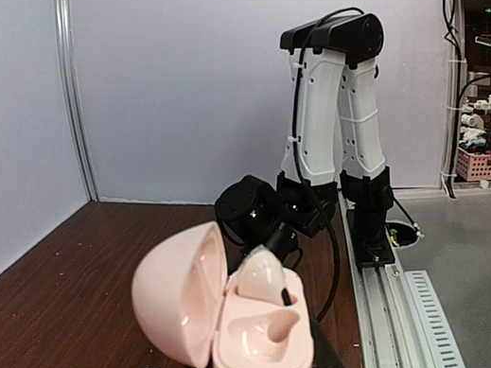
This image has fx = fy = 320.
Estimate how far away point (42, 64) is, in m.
0.688
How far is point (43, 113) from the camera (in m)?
0.702
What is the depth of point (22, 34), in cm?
60.4
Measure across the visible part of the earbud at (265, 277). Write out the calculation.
Physical size ≈ 1.2 cm
Endpoints: (237, 277), (284, 277)
Apparent size = 284 - 237 = 47 px
